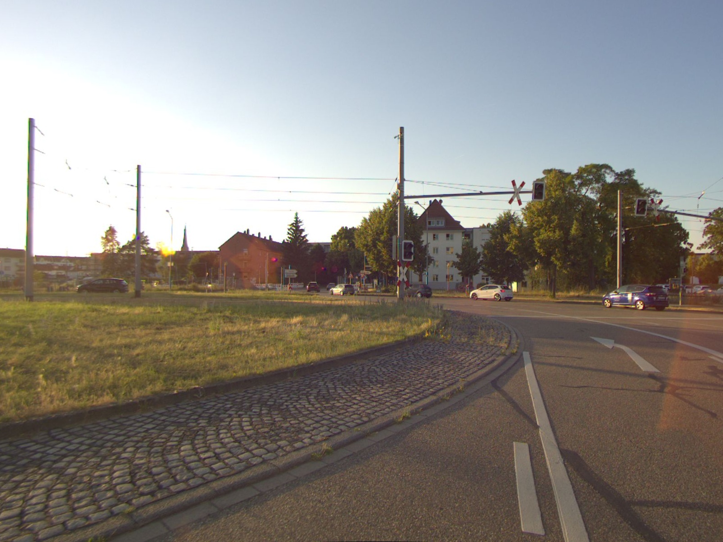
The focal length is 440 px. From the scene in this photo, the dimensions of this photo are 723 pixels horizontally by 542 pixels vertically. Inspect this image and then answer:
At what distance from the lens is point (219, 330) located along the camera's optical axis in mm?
9708

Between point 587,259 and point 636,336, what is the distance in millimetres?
41416

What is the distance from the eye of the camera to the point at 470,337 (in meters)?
9.70

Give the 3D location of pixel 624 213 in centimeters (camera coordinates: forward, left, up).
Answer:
(4185, -2529, 530)

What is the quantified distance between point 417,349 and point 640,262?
2113 inches

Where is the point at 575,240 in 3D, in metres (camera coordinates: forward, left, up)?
(38.43, -18.82, 2.58)

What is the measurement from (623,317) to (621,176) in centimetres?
3213

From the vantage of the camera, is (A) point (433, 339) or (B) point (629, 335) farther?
(B) point (629, 335)

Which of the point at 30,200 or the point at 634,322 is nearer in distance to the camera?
the point at 634,322

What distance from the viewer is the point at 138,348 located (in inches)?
284

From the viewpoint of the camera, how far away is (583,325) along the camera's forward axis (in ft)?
44.6

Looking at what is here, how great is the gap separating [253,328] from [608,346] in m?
7.74

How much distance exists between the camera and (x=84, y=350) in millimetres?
6967

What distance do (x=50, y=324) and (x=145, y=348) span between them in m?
4.25

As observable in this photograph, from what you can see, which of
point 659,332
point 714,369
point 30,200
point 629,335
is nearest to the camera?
point 714,369

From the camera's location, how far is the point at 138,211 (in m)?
31.0

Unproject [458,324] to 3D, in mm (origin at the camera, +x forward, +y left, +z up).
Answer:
(12284, -2702, -1437)

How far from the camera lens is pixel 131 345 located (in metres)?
7.46

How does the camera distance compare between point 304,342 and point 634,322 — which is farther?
point 634,322

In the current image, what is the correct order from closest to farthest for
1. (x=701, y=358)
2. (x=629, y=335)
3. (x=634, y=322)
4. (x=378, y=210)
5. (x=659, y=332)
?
(x=701, y=358), (x=629, y=335), (x=659, y=332), (x=634, y=322), (x=378, y=210)

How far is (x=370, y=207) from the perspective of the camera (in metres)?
66.0

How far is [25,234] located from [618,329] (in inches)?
1001

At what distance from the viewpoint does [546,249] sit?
4279cm
